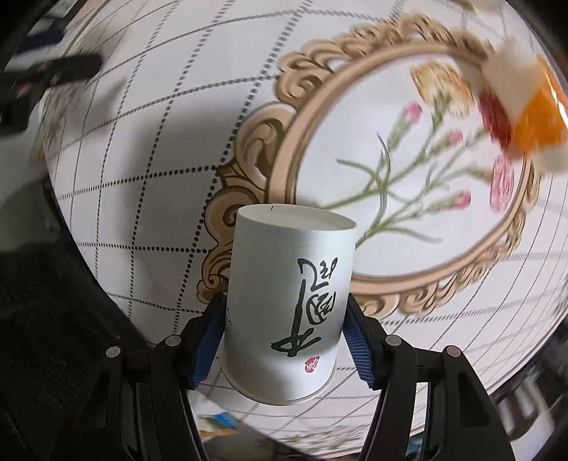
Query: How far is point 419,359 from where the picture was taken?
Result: 6.3 centimeters
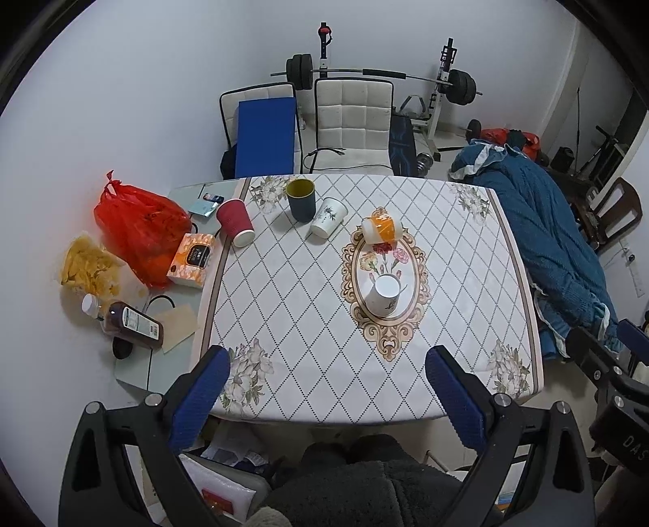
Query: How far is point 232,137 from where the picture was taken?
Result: 117.9 centimeters
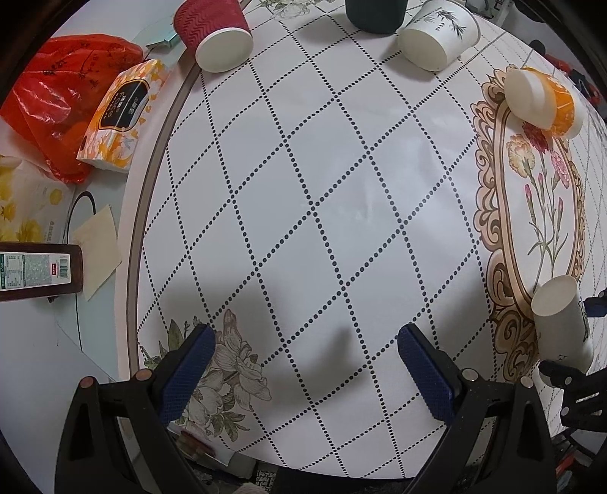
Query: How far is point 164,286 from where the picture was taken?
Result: 19.4 centimeters
